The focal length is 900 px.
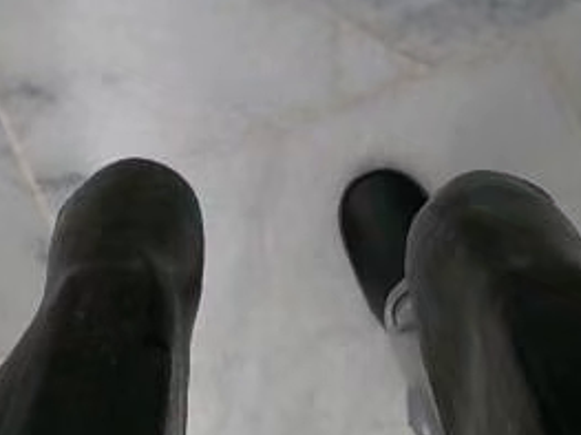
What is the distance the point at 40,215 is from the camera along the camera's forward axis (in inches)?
24.83

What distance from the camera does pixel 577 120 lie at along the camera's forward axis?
0.602m

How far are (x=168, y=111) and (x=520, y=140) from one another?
0.239m

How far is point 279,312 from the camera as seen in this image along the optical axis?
0.632 metres

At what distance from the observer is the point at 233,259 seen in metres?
0.629

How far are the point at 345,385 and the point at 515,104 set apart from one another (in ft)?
0.743

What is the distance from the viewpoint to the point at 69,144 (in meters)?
0.622

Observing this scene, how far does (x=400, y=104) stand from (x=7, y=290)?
1.015ft

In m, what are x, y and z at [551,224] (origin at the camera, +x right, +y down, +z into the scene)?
(0.027, 0.001, 0.093)

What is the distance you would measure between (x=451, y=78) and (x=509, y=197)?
51.8 centimetres

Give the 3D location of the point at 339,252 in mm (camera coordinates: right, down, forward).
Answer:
(34, 25, 623)

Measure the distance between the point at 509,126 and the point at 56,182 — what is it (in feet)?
1.035

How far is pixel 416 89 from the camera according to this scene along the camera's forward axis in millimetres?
603

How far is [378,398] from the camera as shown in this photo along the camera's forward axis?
63.6 cm

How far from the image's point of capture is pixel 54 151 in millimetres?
623

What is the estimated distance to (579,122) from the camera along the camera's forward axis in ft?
1.975

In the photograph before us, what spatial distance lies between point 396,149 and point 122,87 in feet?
0.635

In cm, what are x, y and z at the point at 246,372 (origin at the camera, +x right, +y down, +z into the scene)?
(-3.1, 11.0, 64.1)
